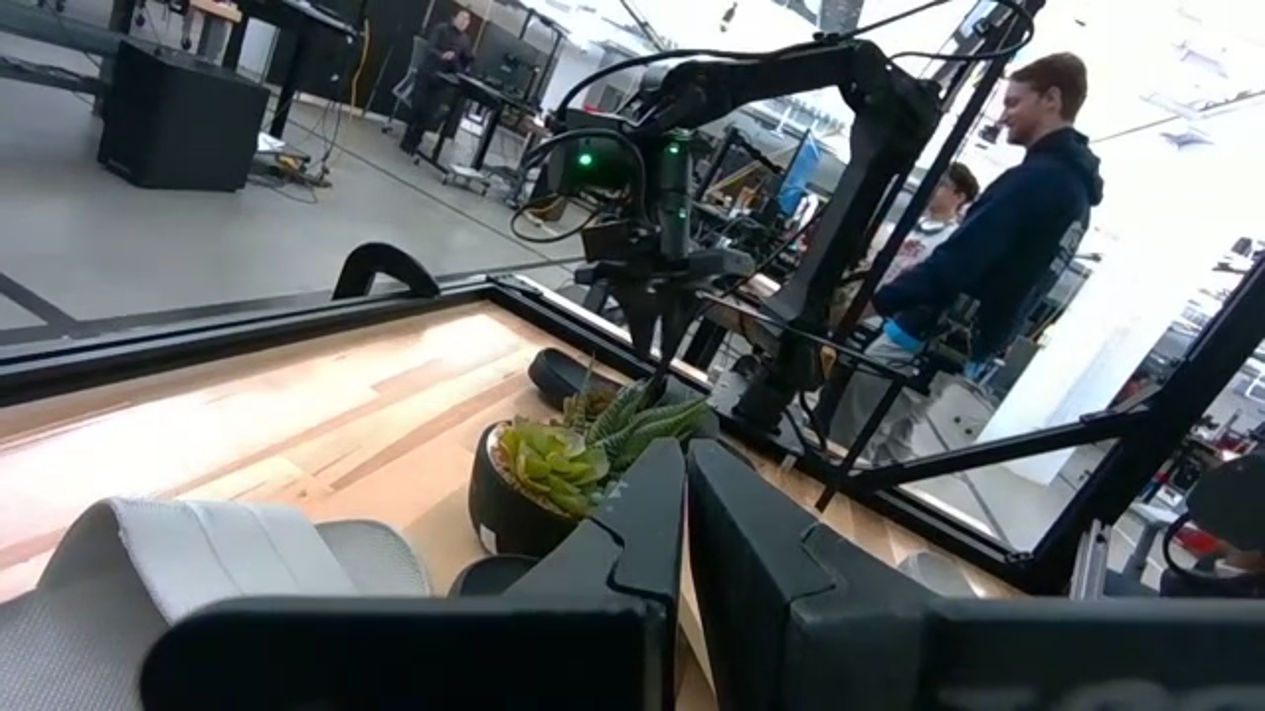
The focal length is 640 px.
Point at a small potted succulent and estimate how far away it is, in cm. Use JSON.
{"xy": [550, 465], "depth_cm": 35.2}
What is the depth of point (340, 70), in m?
4.304
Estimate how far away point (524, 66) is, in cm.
482.8
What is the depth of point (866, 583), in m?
0.059
